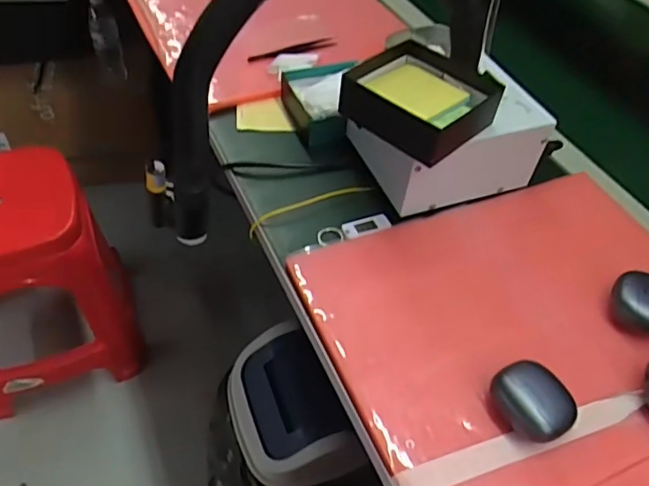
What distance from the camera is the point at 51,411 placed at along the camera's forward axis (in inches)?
44.90

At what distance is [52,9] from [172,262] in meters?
0.750

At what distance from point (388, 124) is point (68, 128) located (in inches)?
46.53

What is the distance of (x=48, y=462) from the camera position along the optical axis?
109.6cm

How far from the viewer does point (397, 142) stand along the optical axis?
46.1 centimetres

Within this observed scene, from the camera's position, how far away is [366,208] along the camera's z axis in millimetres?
573

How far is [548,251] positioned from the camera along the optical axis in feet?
1.730

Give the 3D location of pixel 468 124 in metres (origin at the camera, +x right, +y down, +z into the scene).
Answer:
(0.121, -0.100, 0.467)

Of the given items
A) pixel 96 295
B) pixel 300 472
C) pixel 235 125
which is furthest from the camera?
pixel 96 295

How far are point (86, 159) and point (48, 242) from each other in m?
0.530

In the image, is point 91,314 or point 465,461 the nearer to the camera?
point 465,461

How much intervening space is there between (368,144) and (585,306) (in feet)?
0.826

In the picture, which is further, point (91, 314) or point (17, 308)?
point (17, 308)

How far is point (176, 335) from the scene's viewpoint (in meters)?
1.313

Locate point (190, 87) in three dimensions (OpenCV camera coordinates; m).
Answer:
(-0.101, -0.117, 0.412)

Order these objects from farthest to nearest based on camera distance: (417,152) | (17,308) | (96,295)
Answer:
(17,308) > (96,295) > (417,152)

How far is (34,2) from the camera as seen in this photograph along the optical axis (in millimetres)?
1400

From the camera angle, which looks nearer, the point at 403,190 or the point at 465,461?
the point at 465,461

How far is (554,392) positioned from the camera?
39.1 centimetres

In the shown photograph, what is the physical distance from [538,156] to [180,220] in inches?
13.84

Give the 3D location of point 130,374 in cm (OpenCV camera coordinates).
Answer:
(-42.9, 29.2, 121.3)

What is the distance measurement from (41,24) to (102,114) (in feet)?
1.066

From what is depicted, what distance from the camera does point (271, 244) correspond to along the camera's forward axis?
1.689ft
